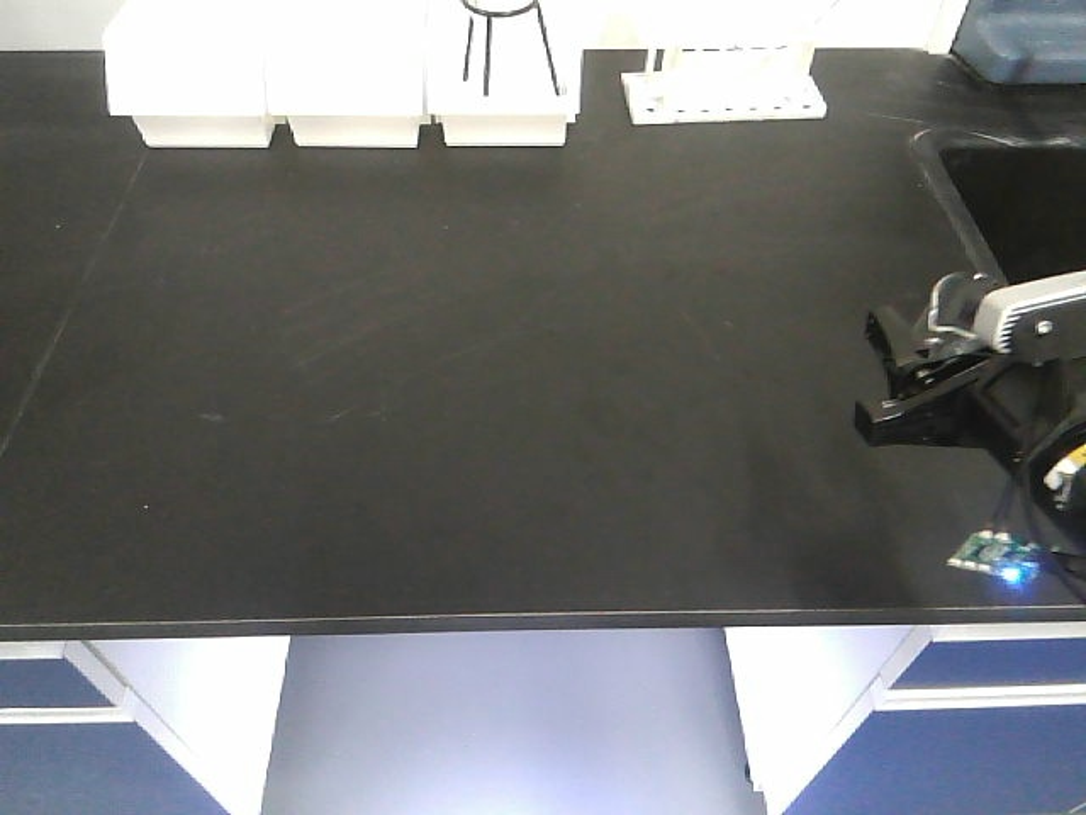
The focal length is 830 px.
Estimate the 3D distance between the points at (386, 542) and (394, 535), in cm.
0.8
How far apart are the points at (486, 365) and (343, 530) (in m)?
0.188
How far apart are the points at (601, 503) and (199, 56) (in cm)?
77.6
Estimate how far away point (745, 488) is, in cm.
61.9
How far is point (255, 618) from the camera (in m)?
0.558
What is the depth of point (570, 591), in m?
0.566
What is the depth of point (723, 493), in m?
0.614
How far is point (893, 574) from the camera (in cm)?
58.0
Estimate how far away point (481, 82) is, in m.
0.980
